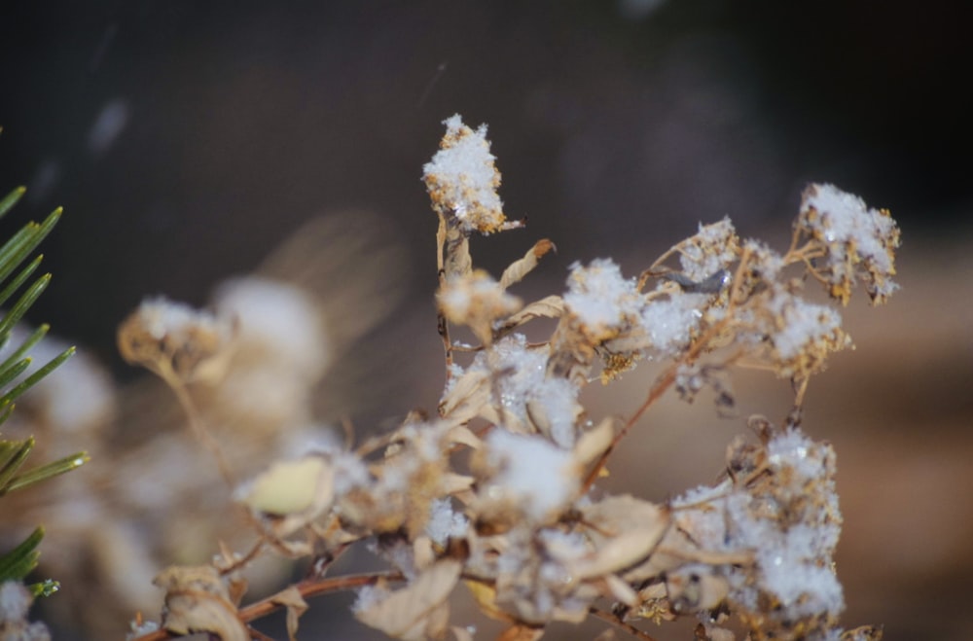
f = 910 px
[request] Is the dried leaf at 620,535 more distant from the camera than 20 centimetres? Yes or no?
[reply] no
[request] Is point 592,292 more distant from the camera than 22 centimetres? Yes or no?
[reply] no
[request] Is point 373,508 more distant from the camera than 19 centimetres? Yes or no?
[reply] no
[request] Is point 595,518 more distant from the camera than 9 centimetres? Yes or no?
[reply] yes
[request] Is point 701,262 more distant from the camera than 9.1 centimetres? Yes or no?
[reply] yes
